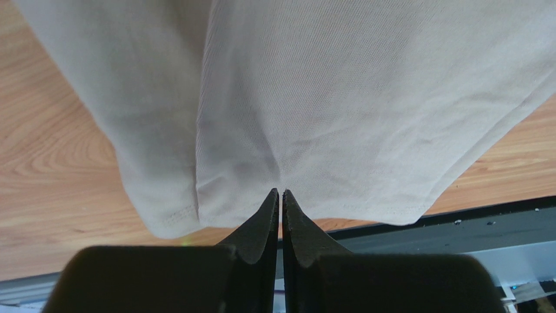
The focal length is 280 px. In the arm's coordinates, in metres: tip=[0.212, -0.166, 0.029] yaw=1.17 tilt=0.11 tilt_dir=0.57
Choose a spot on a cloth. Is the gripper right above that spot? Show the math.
Cloth: pixel (356, 94)
Where the gripper would land: (278, 170)
Error right in the image: about 0.035 m
Error up in the image: about 0.048 m
Image right, in the arm's axes = (cos(yaw), sin(yaw)) = (cos(1.17), sin(1.17)) = (0.390, 0.921)
Image up, in the arm's axes = (-sin(yaw), cos(yaw)) = (-0.921, 0.390)
Move = error right * image right + error up * image up = 0.035 * (0.390, 0.921) + 0.048 * (-0.921, 0.390) = (-0.031, 0.051) m
Goal = tip + move = (0.212, -0.166) + (-0.031, 0.051) = (0.181, -0.115) m
Length of the move = sqrt((-0.031)^2 + 0.051^2) = 0.060 m
Lined up (within 0.02 m)? 0.060 >= 0.02, so no
